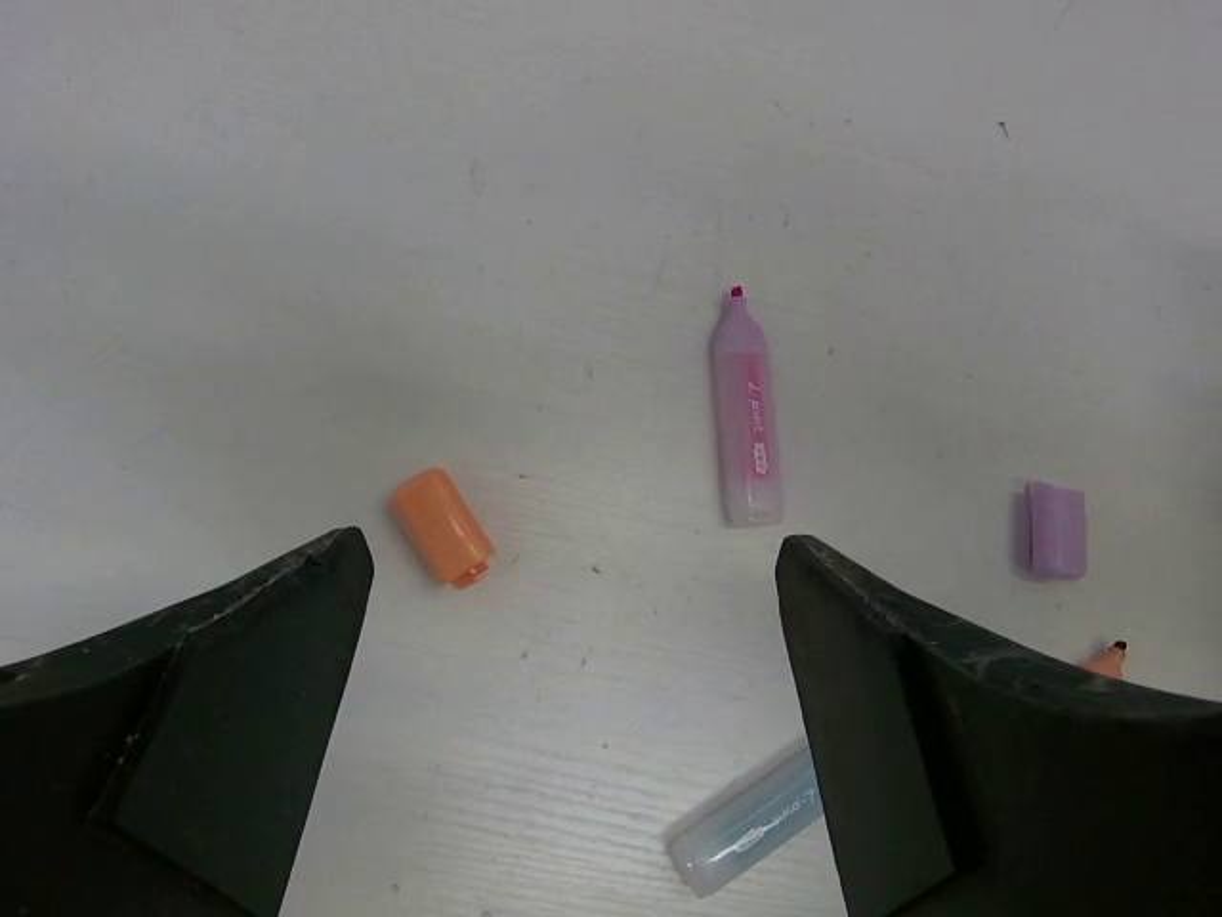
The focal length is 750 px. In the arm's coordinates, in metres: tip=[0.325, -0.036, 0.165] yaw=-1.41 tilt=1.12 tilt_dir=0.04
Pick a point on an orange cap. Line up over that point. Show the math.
Orange cap: at (447, 535)
Spot straight below the gripper: (491, 589)
Offset right in the picture ≈ -0.017 m
Offset up in the picture ≈ 0.018 m
Picture right, in the arm's axes = (cos(yaw), sin(yaw)) = (cos(-1.41), sin(-1.41)) = (0.160, -0.987)
Picture up, in the arm's axes = (-sin(yaw), cos(yaw)) = (0.987, 0.160)
Move = offset right * picture right + offset up * picture up = -0.017 * (0.160, -0.987) + 0.018 * (0.987, 0.160) = (0.015, 0.020) m
New position = tip + move = (0.325, -0.036) + (0.015, 0.020) = (0.340, -0.016) m
Distance to move = sqrt(0.015^2 + 0.020^2) = 0.025 m
Lined up already (within 0.02 m)? 0.025 >= 0.02, so no
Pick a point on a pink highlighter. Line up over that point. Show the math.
Pink highlighter: at (745, 405)
Spot straight below the gripper: (491, 589)
Offset right in the picture ≈ 0.100 m
Offset up in the picture ≈ 0.076 m
Picture right, in the arm's axes = (cos(yaw), sin(yaw)) = (cos(-1.41), sin(-1.41)) = (0.160, -0.987)
Picture up, in the arm's axes = (-sin(yaw), cos(yaw)) = (0.987, 0.160)
Move = offset right * picture right + offset up * picture up = 0.100 * (0.160, -0.987) + 0.076 * (0.987, 0.160) = (0.091, -0.087) m
New position = tip + move = (0.325, -0.036) + (0.091, -0.087) = (0.416, -0.123) m
Distance to move = sqrt(0.091^2 + (-0.087)^2) = 0.126 m
Lined up already (within 0.02 m)? 0.126 >= 0.02, so no
